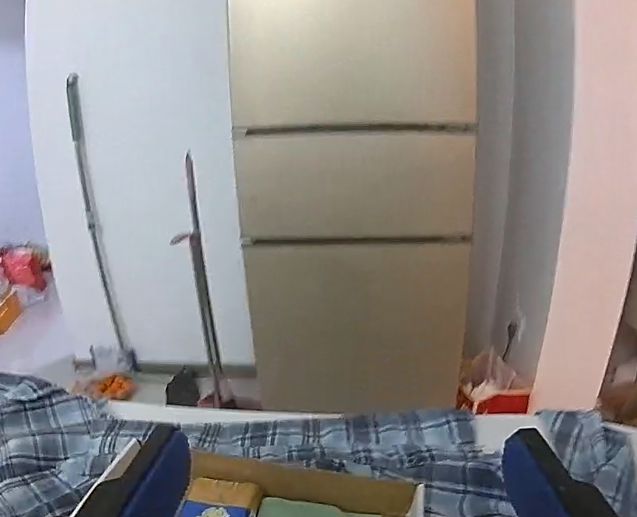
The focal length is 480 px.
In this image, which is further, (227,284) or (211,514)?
(227,284)

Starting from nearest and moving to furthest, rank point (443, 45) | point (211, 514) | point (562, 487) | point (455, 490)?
1. point (562, 487)
2. point (211, 514)
3. point (455, 490)
4. point (443, 45)

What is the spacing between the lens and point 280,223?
106.1 centimetres

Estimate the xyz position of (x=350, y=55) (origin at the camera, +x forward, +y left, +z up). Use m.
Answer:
(0.926, -0.061, 0.421)

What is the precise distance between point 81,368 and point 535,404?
1.794 meters

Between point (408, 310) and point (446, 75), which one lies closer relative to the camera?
point (446, 75)

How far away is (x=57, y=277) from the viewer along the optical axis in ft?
5.685

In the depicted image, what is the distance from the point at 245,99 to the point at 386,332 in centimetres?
62.4

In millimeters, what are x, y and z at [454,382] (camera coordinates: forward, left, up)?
(1165, -350, -315)

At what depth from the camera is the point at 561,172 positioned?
1074 millimetres

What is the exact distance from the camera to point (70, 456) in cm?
39.8

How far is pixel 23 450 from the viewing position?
365 millimetres

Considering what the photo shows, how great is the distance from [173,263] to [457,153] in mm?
1102

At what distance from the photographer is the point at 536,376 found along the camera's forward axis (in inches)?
48.77

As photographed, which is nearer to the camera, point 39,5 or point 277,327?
point 277,327

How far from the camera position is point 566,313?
1163mm

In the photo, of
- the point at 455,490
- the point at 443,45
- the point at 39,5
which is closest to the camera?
the point at 455,490

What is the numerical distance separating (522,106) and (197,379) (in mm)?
1538

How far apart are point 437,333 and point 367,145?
1.550ft

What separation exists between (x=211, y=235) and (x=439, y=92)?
96.7 centimetres

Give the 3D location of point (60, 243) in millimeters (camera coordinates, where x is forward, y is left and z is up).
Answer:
(1681, 1011, 77)

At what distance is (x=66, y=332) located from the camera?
2199mm

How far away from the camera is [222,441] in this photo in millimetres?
425
